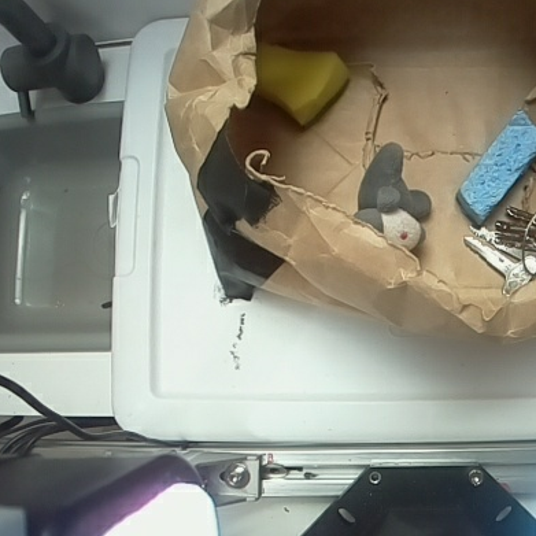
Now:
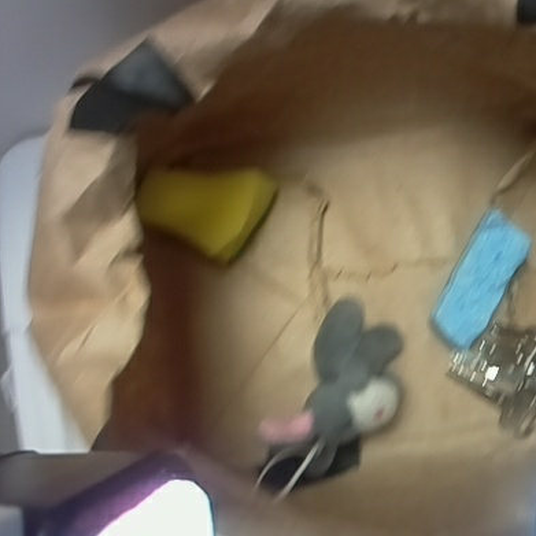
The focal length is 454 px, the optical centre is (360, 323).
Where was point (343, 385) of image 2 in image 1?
[379, 205]
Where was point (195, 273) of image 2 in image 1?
[277, 132]
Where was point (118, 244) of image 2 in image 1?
[242, 47]
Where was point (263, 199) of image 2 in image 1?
[338, 79]
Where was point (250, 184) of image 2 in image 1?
[329, 62]
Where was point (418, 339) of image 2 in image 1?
[445, 211]
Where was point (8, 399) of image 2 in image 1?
[109, 215]
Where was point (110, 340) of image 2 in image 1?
[229, 96]
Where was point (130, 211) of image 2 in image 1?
[252, 31]
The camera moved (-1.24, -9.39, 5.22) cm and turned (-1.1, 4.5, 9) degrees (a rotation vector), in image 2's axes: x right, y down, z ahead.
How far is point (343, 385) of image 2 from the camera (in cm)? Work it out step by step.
In image 1: (379, 205)
Lens distortion: small
Corrected for the turn = (379, 205) rotated by (1.1, -4.5, -9) degrees = (324, 197)
Shift in y = 197 - 385 = -188 px
Pixels from centre = 197 - 323 = -126 px
Depth = (focal length * move down - pixels from centre * move ahead) / shift = (454 * (-9.39) - (-126) * 5.22) / (-188) = (-4263.06 - (-657.72)) / (-188) = -3605.34 / (-188) = 19.2 cm
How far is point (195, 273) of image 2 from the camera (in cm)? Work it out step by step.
In image 1: (277, 132)
Lens distortion: small
Corrected for the turn = (277, 132) rotated by (1.1, -4.5, -9) degrees = (208, 136)
Shift in y = 136 - 273 = -137 px
Pixels from centre = 136 - 323 = -187 px
Depth = (focal length * move down - pixels from centre * move ahead) / shift = (454 * (-9.39) - (-187) * 5.22) / (-137) = (-4263.06 - (-976.14)) / (-137) = -3286.92 / (-137) = 24.0 cm
